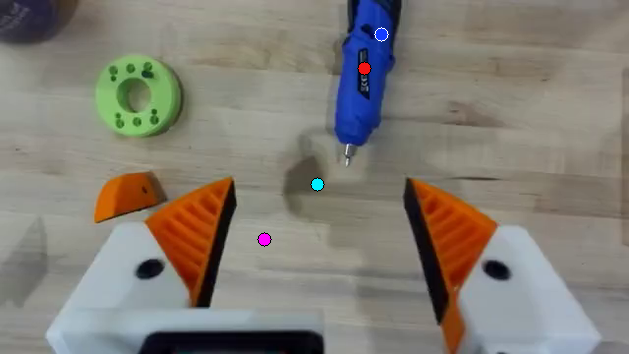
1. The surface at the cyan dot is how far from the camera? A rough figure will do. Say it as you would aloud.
Forty-one centimetres
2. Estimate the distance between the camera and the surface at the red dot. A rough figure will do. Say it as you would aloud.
Thirty-six centimetres
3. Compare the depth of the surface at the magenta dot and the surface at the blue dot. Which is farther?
The surface at the magenta dot
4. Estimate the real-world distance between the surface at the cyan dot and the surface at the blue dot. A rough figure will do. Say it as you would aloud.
Seventeen centimetres
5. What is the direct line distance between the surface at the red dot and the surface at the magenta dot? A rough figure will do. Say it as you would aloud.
Twenty-two centimetres
